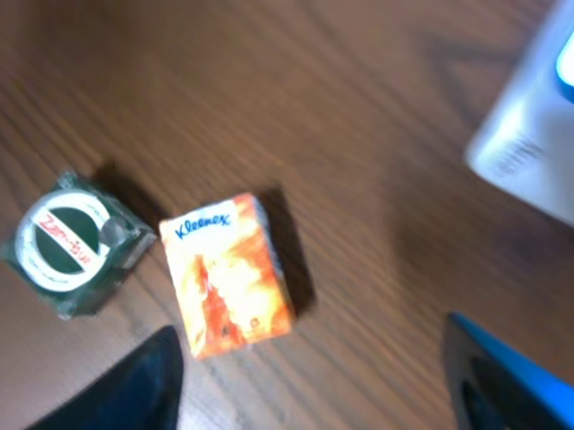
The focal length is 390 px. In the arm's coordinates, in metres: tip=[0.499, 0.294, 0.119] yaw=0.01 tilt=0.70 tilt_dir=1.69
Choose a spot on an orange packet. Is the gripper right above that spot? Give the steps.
Orange packet: pixel (223, 258)
Spot straight below the gripper: (323, 335)
Offset right in the image ≈ -0.049 m
Offset up in the image ≈ 0.037 m
Image right, in the arm's axes = (cos(yaw), sin(yaw)) = (cos(0.01), sin(0.01)) = (1.000, 0.010)
Image up, in the arm's axes = (-sin(yaw), cos(yaw)) = (-0.010, 1.000)
Move = offset right × image right + offset up × image up = -0.049 × (1.000, 0.010) + 0.037 × (-0.010, 1.000) = (-0.049, 0.037) m
Target = tip + move = (0.499, 0.294) + (-0.049, 0.037) = (0.450, 0.331) m
Distance to move = √((-0.049)² + 0.037²) = 0.061 m
Lined up (within 0.02 m)? 0.061 ≥ 0.02, so no
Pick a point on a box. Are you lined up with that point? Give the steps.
Box: pixel (75, 246)
Spot straight below the gripper: (323, 335)
Offset right in the image ≈ -0.135 m
Offset up in the image ≈ 0.046 m
Image right, in the arm's axes = (cos(yaw), sin(yaw)) = (cos(0.01), sin(0.01)) = (1.000, 0.010)
Image up, in the arm's axes = (-sin(yaw), cos(yaw)) = (-0.010, 1.000)
Move = offset right × image right + offset up × image up = -0.135 × (1.000, 0.010) + 0.046 × (-0.010, 1.000) = (-0.135, 0.045) m
Target = tip + move = (0.499, 0.294) + (-0.135, 0.045) = (0.364, 0.339) m
Distance to move = √((-0.135)² + 0.045²) = 0.142 m
Lined up (within 0.02 m)? 0.142 ≥ 0.02, so no
